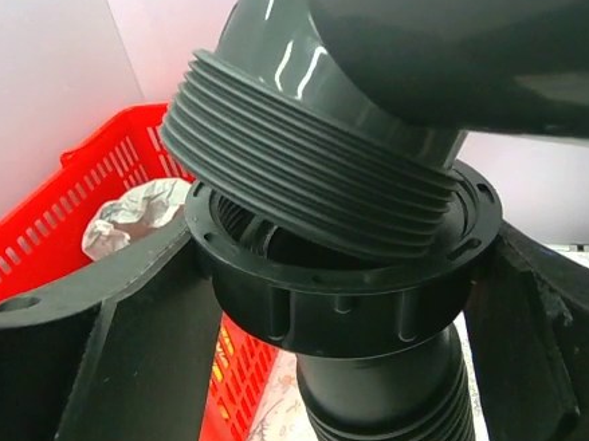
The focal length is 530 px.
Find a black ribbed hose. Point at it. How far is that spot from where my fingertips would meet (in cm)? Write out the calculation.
Where the fingertips would meet: at (344, 206), depth ≈ 14.9 cm
Black ribbed hose: at (400, 405), depth ≈ 11.6 cm
Ahead = object depth − fingertip depth = 11.6 − 14.9 = -3.3 cm
Right of the fingertips ≈ 1.3 cm
Down from the fingertips ≈ 4.0 cm
Straight-line distance = √(ahead² + right² + down²) = √((-3.3)² + 1.3² + 4.0²) = 5.3 cm
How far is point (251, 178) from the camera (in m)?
0.092
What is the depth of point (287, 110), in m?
0.090
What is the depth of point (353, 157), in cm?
9.1
